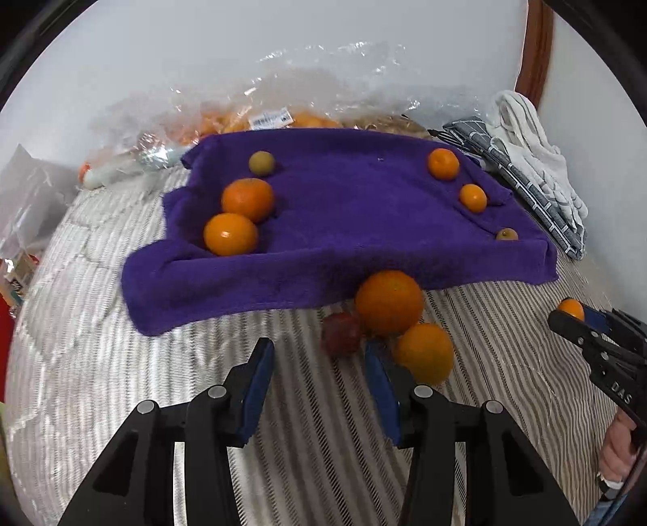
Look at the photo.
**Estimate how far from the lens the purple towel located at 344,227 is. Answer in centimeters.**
Close to 19.3cm.

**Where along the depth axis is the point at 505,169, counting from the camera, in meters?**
The depth is 0.282m.

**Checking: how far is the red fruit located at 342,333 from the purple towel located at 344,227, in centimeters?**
They're about 9.8cm apart.

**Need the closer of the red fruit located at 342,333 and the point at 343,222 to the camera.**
I'd say the red fruit located at 342,333.

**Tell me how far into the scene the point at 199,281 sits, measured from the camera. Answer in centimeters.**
The point at 199,281 sits about 11.7cm away.

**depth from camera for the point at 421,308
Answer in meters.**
That's 0.132m.

